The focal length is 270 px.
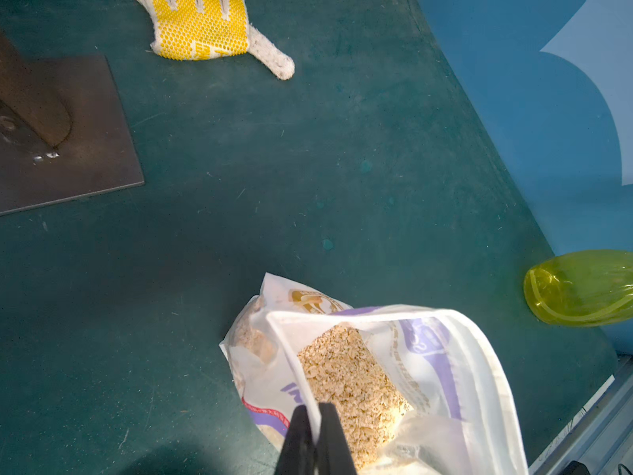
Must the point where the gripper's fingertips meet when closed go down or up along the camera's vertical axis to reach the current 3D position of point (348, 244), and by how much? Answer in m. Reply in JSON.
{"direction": "up", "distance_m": 0.048}

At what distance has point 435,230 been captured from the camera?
35.5cm

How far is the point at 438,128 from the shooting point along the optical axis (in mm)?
407

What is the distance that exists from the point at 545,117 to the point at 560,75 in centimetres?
4.9

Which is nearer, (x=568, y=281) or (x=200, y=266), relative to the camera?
(x=200, y=266)

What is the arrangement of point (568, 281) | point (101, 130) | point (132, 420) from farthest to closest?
point (568, 281), point (101, 130), point (132, 420)

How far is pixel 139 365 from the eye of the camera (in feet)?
0.743

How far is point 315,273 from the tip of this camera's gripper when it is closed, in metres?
0.203

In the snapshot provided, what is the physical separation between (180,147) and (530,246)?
0.489m

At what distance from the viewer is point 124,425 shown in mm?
212

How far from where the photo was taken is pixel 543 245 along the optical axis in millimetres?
408

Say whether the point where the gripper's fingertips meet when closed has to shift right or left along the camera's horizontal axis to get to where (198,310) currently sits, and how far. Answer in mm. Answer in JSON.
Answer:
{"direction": "left", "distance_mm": 114}

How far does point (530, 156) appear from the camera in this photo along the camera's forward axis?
16.83 inches

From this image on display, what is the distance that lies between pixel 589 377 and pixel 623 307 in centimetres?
13.5

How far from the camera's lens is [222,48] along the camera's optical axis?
32.2cm

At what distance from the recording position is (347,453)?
66 millimetres

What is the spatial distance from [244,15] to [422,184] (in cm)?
29.5

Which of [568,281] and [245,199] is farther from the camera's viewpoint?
[568,281]

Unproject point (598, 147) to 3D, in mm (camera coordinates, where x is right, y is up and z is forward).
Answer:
(381, 113, 366)

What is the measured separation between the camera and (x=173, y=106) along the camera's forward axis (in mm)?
300

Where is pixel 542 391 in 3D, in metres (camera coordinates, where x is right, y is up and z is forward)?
(0.301, -0.191, 0.336)

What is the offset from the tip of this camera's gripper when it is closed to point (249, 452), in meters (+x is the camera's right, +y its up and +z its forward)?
(-0.061, -0.126, 0.139)

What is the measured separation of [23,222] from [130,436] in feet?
0.642

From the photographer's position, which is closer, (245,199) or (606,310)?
(245,199)

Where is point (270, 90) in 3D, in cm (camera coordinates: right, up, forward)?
(-5.7, 16.8, 34.1)

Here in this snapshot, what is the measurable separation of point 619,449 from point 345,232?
47.6 centimetres

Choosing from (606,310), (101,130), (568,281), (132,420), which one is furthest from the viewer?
(568,281)
